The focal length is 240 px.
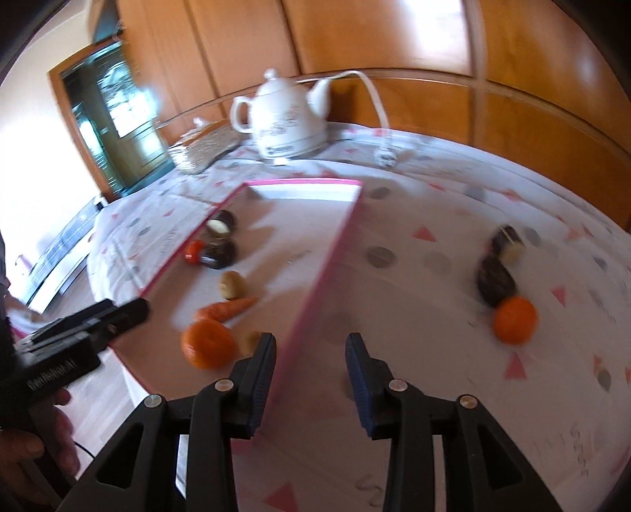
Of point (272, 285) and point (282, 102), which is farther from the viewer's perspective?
point (282, 102)

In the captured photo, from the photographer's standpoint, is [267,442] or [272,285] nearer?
[267,442]

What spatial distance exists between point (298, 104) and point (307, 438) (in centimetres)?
47.1

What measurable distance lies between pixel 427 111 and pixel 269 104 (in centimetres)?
29.0

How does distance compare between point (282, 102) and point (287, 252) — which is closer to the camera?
point (287, 252)

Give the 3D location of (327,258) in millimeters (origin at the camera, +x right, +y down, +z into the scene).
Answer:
(14, -13, 198)

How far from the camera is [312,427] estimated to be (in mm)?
141

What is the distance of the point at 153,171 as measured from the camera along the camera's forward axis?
3160 millimetres

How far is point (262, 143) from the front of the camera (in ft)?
1.385

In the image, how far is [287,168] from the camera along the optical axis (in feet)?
1.357

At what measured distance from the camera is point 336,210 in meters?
0.287

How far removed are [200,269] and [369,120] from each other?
0.431 m

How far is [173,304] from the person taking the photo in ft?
0.787

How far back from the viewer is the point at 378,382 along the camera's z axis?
8.0cm

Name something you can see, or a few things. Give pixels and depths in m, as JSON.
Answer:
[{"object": "cut dark fruit", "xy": [509, 240], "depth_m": 0.178}, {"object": "small orange", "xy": [516, 320], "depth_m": 0.132}]

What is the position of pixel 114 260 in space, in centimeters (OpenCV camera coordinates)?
(-38.4, -2.7, 36.0)

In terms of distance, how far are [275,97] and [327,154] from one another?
0.491 feet

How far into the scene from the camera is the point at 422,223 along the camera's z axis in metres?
0.249
